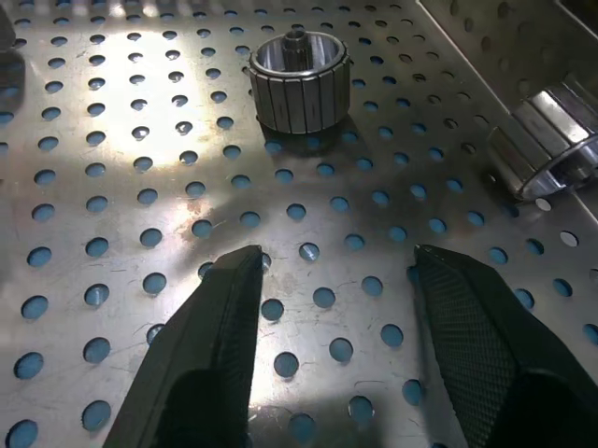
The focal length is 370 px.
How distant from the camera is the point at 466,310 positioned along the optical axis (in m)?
0.075

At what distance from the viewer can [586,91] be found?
13.0 centimetres

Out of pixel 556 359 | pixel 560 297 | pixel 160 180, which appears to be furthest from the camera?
pixel 160 180

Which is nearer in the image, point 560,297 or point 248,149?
point 560,297

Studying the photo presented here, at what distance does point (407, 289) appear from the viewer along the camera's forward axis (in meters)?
0.113

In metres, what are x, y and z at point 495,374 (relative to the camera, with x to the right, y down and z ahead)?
(0.035, 0.027, 0.064)

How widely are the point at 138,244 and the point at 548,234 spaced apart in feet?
0.467

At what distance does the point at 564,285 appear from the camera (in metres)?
0.117

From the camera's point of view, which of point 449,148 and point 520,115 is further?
point 449,148

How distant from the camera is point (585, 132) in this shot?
0.365 feet

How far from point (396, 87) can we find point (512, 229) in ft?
0.279

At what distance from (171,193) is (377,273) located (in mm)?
78

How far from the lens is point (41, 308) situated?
10.7 cm

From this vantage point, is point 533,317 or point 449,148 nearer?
point 533,317

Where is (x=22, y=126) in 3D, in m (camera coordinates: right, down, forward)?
(-0.114, -0.041, 0.149)

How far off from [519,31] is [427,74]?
41 mm

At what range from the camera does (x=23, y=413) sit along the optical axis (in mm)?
92

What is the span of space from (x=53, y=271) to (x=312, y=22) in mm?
175

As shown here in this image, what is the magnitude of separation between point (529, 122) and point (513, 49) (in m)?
0.059

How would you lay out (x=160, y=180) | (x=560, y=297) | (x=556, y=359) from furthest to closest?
(x=160, y=180) > (x=560, y=297) > (x=556, y=359)

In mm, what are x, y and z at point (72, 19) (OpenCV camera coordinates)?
(-121, -110, 192)

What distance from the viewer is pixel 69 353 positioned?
10.1 centimetres

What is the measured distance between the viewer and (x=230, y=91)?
6.56 inches
